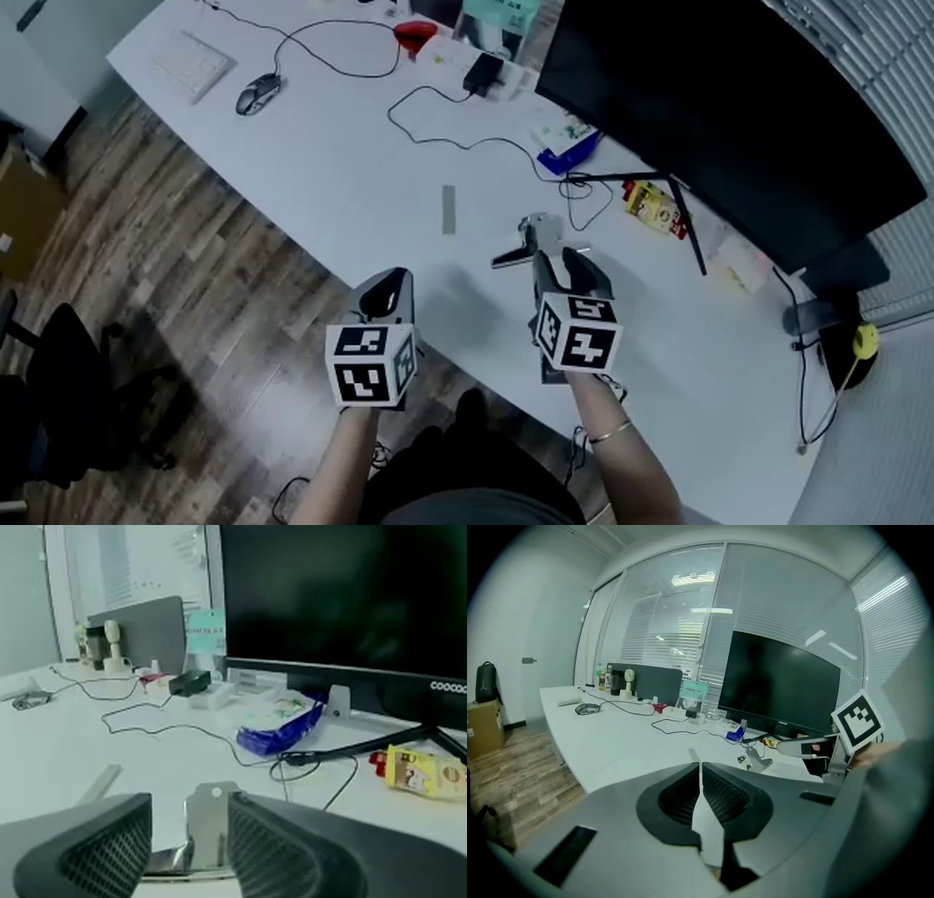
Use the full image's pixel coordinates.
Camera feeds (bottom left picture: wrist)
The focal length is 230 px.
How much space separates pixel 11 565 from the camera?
4.302ft

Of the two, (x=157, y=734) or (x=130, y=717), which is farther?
(x=130, y=717)

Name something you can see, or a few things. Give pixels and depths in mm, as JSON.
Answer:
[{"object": "stand", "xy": [209, 832], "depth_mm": 173}]

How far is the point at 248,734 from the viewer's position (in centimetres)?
31.7

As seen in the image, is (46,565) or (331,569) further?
(46,565)

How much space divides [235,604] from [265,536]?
107 mm

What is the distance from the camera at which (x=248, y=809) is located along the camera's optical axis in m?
0.104

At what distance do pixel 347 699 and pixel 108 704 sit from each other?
1.723ft

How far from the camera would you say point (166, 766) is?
30.0 cm

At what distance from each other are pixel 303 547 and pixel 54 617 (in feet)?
8.300

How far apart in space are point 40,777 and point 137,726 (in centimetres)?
19.0

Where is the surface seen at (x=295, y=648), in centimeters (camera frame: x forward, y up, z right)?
(30.6, 8.2, 8.5)

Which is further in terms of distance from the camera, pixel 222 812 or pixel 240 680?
pixel 240 680

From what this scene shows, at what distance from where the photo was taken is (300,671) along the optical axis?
12.43 inches

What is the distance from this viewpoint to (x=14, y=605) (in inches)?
57.21

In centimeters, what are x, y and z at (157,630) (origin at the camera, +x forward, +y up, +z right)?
(66.9, 25.5, -23.4)

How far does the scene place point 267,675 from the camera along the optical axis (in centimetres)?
50.5

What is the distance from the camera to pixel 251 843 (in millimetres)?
101
